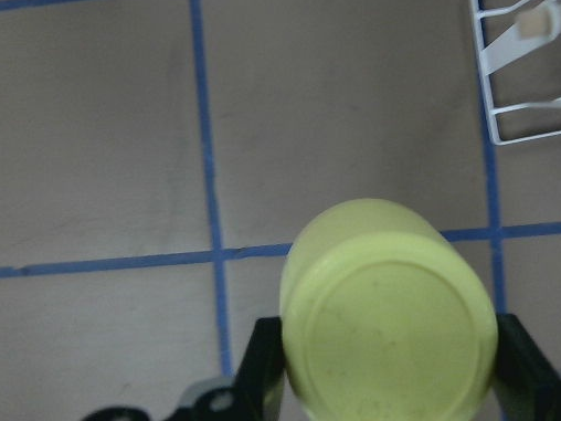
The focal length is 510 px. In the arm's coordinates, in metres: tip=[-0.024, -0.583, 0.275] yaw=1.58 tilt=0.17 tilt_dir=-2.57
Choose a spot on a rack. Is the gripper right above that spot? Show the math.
Rack: pixel (543, 35)
Going straight down, the gripper lands at: (384, 340)
Gap right in the image: about 0.079 m
Gap up in the image: about 0.117 m
Image right, in the arm's axes = (cos(yaw), sin(yaw)) = (cos(1.58), sin(1.58)) = (-0.009, 1.000)
Image up, in the arm's axes = (-sin(yaw), cos(yaw)) = (-1.000, -0.009)
Move = gap right * image right + gap up * image up = 0.079 * (-0.009, 1.000) + 0.117 * (-1.000, -0.009) = (-0.118, 0.078) m
Target = tip + move = (-0.024, -0.583) + (-0.118, 0.078) = (-0.142, -0.505) m
Distance to move = sqrt((-0.118)^2 + 0.078^2) = 0.141 m
Lined up (within 0.02 m)? 0.141 >= 0.02, so no
